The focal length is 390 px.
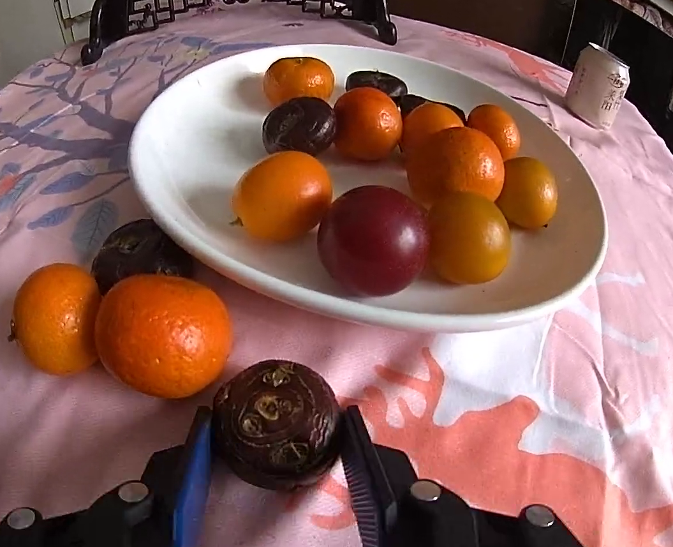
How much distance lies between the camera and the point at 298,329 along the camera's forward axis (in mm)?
146

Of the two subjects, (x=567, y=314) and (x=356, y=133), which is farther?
(x=356, y=133)

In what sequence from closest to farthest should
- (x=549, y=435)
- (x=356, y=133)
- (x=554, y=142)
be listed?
(x=549, y=435), (x=356, y=133), (x=554, y=142)

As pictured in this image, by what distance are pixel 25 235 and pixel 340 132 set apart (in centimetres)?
17.8

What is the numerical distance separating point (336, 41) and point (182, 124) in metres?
0.273

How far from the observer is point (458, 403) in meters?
0.131

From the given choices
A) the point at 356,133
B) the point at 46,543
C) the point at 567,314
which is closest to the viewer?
the point at 46,543

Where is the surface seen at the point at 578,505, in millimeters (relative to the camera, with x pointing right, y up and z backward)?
(95, -80, -107)

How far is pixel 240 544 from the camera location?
0.093m

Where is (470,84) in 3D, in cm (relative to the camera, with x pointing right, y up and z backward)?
(10.5, 14.4, -26.2)

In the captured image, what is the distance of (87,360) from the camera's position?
107 mm

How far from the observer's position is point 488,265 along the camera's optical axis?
0.468 ft

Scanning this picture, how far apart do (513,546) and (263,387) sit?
3.14 inches

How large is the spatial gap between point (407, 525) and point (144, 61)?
1.462 ft

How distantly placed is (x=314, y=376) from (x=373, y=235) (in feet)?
0.160

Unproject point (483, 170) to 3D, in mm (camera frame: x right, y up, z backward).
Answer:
(64, 45, -157)

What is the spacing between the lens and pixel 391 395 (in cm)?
13.1

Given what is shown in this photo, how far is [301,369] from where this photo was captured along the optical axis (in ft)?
0.379

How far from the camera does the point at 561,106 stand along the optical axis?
14.37 inches

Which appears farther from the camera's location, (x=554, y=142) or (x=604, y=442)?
(x=554, y=142)

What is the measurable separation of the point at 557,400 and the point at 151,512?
147mm

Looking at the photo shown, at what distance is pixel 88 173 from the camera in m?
0.200

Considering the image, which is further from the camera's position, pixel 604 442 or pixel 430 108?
pixel 430 108
